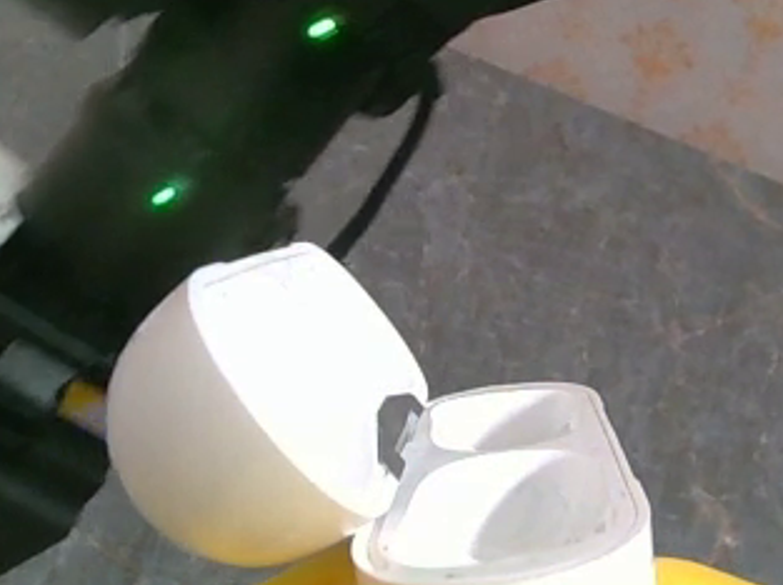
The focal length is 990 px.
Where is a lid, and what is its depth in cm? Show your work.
Location: (253, 386)
Endpoints: (180, 288), (343, 534)
Span in pixels = √((343 - 180)² + (534 - 288)²) = 295 px
Physical span ≈ 1.9 cm
Depth = focal length · physical span / span in pixels = 990 · 1.9 / 295 = 6.4 cm
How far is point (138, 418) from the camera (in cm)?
6.5
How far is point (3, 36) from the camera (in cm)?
64.7
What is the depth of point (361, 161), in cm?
62.8
